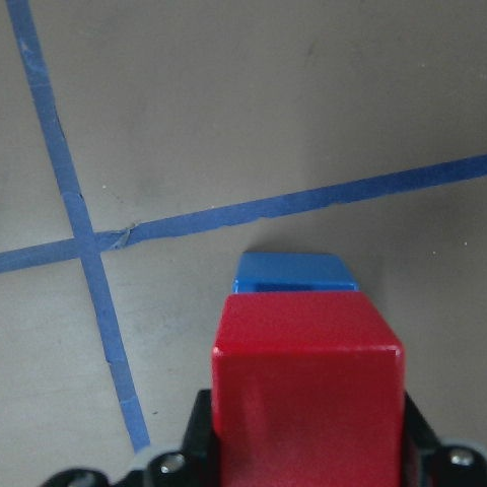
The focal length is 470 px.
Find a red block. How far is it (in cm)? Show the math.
Position in the image: (307, 364)
Opposite edges: (212, 389), (403, 389)
Apparent size = 403 − 212 = 191 px
True size ≈ 5.1 cm
Distance from the camera = focal length × true size ÷ apparent size = 470 × 5.1 ÷ 191 = 12.5 cm
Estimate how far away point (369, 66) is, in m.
0.21
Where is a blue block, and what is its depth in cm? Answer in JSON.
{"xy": [265, 271], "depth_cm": 19.8}
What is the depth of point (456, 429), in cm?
24.9
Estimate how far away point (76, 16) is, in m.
0.21
